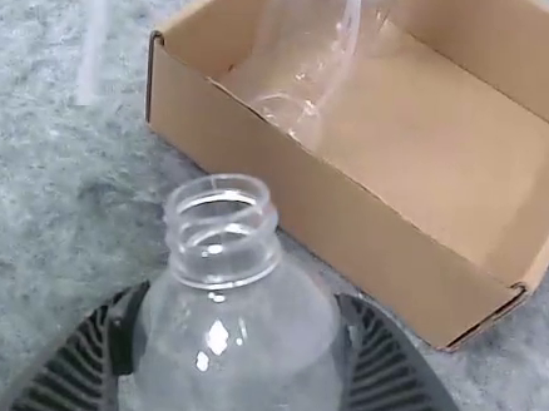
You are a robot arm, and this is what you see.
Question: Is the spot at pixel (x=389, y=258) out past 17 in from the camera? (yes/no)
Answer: No.

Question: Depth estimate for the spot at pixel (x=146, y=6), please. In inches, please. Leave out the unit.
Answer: 11.4

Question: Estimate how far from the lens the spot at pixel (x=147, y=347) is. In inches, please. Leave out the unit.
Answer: 4.4

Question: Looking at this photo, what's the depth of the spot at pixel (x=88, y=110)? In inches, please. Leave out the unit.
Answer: 9.6

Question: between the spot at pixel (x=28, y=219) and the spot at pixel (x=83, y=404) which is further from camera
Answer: spot at pixel (x=28, y=219)

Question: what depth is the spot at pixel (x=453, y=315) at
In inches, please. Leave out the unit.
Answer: 7.8

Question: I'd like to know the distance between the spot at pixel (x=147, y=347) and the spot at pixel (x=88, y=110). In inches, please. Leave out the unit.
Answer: 6.3

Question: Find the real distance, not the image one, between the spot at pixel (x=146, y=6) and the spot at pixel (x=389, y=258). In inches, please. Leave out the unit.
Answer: 7.3

